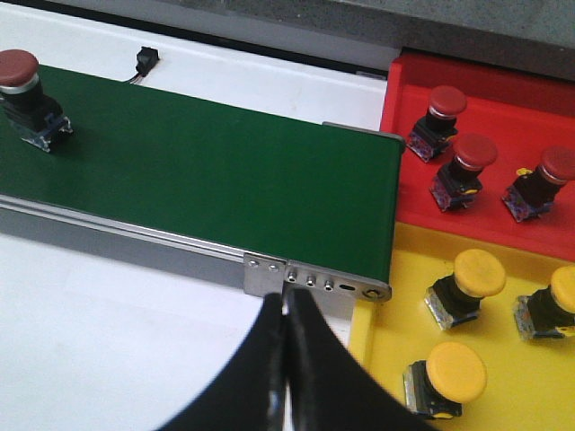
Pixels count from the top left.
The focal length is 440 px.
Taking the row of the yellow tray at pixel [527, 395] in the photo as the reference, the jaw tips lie above it.
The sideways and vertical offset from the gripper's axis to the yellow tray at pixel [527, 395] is 185 millimetres to the right and 190 millimetres down.
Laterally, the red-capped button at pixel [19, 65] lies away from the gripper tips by 201 millimetres to the left.
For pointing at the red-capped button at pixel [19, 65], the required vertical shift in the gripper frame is up.
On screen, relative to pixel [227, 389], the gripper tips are higher.
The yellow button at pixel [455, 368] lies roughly 210 millimetres from the fingertips.
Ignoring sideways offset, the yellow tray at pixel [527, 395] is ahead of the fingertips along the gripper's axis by 177 millimetres.
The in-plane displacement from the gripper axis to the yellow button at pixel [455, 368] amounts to 105 millimetres to the right and 126 millimetres down.
